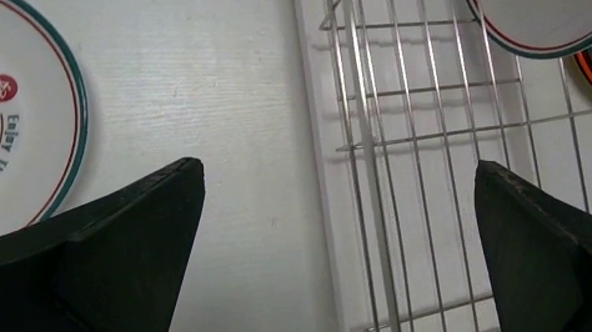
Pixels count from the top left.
1. Still short of the matching plate near [14, 111] after the jaws advance 9cm straight ahead? (Y/N)
Y
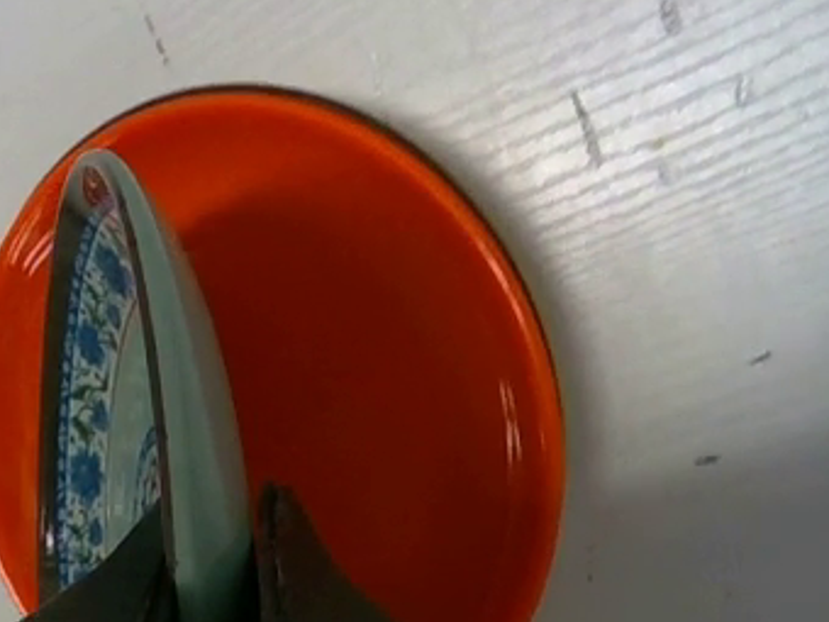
2. Still short of the orange plate near [396, 413] after the jaws advance 8cm straight ahead? (Y/N)
N
